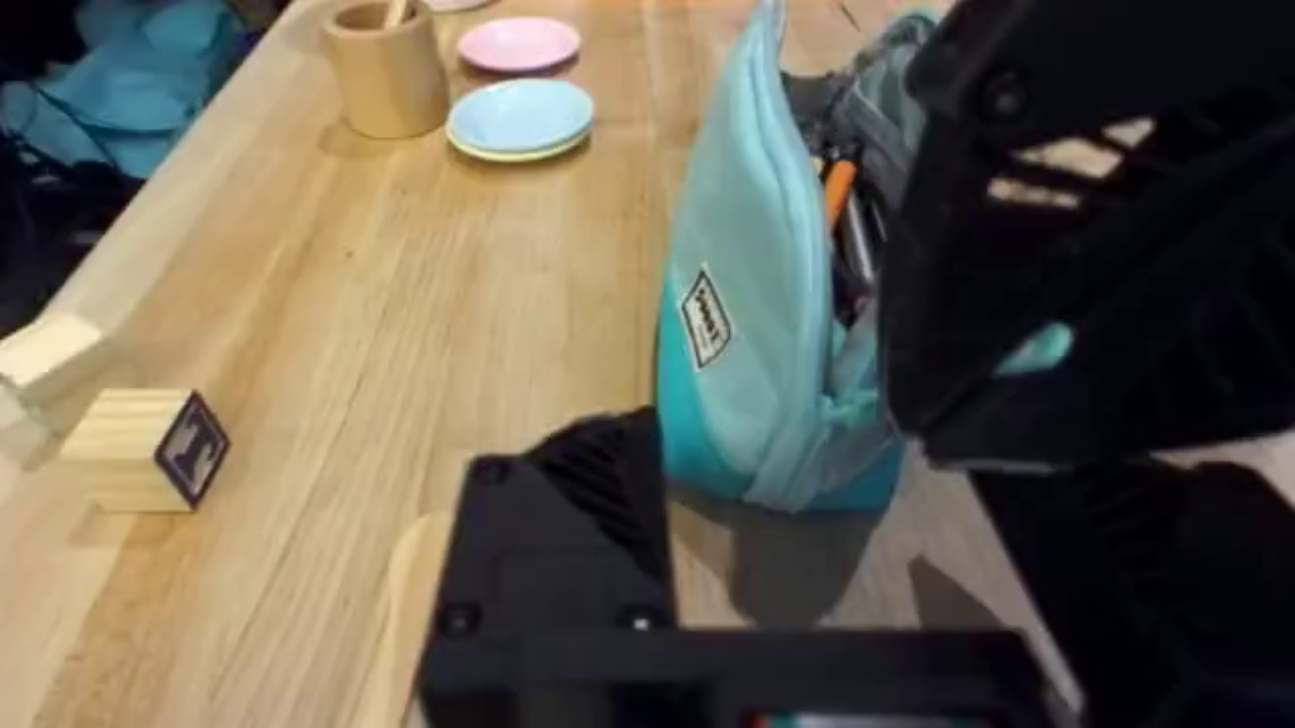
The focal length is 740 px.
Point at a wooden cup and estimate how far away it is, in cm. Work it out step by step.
Position in the image: (389, 65)
Opposite edges: (338, 80), (437, 56)
Apparent span = √((437 - 338)² + (80 - 56)²) = 102 px
Physical span ≈ 5.3 cm
Distance = focal length × physical span / apparent span = 740 × 5.3 / 102 = 38.5 cm
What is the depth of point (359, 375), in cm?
28.3
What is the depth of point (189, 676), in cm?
20.2
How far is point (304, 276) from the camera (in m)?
0.33
